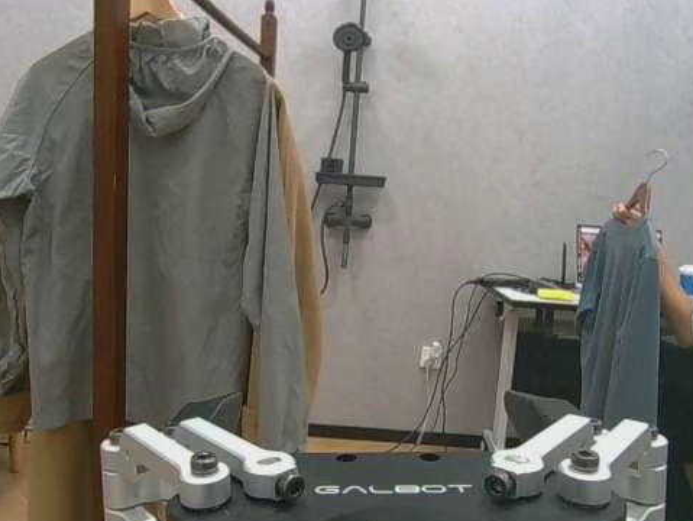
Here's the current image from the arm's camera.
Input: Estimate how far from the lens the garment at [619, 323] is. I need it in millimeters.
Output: Depth: 1379 millimeters.
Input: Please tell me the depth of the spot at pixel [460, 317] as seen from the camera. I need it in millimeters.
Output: That's 2377 millimeters.
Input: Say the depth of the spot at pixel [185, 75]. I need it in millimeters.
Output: 879 millimeters from the camera.
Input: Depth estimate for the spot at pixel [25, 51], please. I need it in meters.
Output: Somewhere near 2.353 meters.
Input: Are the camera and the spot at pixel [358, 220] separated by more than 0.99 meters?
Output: Yes.
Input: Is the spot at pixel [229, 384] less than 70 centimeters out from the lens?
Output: No.
